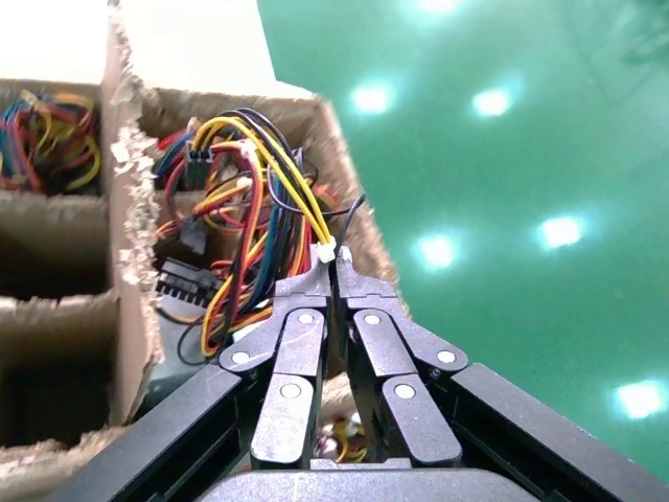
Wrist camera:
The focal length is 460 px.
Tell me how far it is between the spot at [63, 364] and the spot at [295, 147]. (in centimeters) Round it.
29
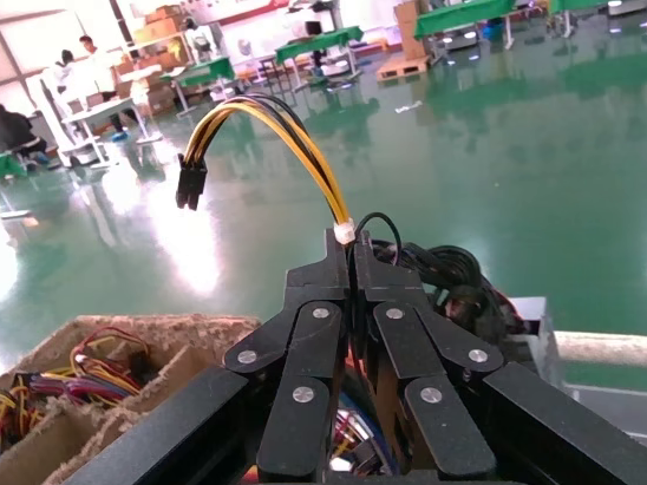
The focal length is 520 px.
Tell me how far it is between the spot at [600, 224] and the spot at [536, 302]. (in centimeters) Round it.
226
